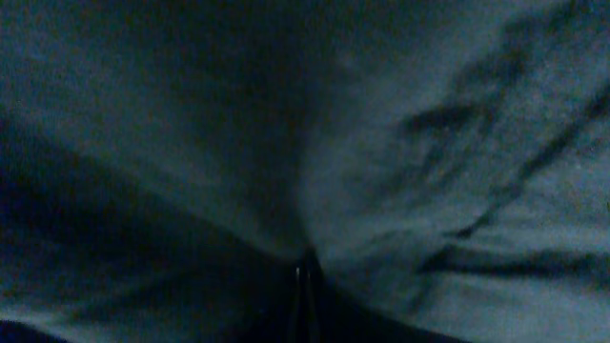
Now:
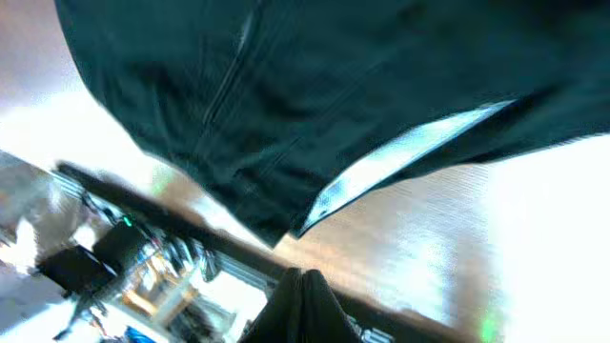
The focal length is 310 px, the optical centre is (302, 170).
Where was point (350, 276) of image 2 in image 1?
out of view
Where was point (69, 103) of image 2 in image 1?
out of view
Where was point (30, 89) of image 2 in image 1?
out of view
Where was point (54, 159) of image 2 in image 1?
out of view
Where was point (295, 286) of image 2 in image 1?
on the gripper
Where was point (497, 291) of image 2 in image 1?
out of view
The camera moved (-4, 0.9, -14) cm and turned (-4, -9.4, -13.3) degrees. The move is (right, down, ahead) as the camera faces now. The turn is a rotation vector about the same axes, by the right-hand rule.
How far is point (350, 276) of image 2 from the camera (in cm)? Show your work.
In image 1: out of view, so can't triangulate
Estimated depth ~ 35.3 cm
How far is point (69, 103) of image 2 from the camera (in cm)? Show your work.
In image 1: out of view, so can't triangulate
Estimated depth ~ 38.1 cm
